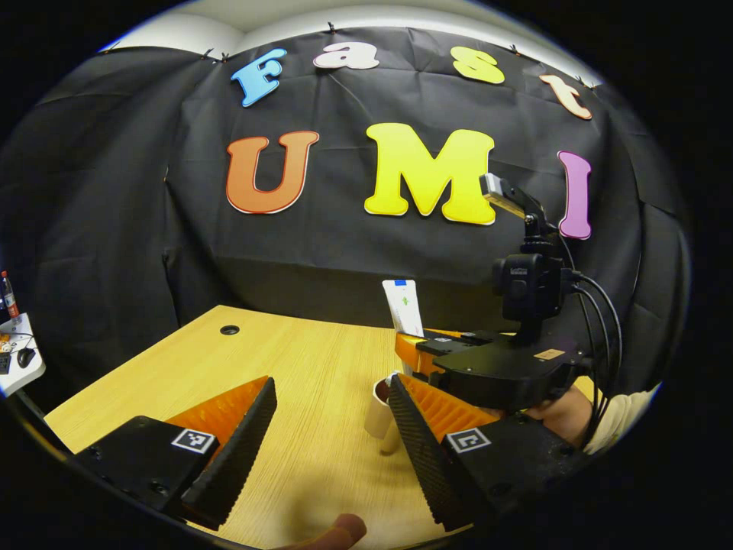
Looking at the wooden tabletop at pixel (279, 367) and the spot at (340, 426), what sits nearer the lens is the spot at (340, 426).
